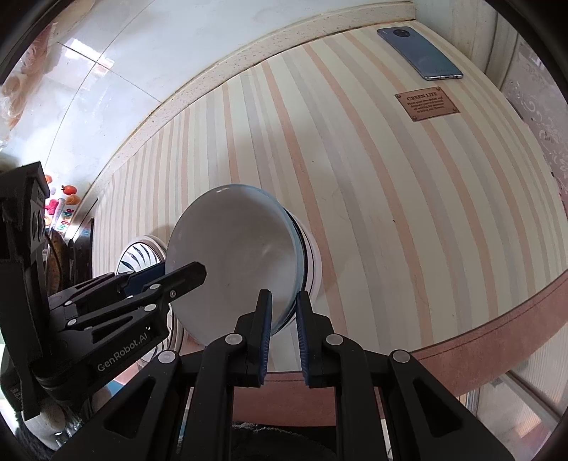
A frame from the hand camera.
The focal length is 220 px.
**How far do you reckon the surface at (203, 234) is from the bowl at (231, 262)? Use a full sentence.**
The surface at (203, 234) and the bowl at (231, 262) sit about 0.036 metres from each other.

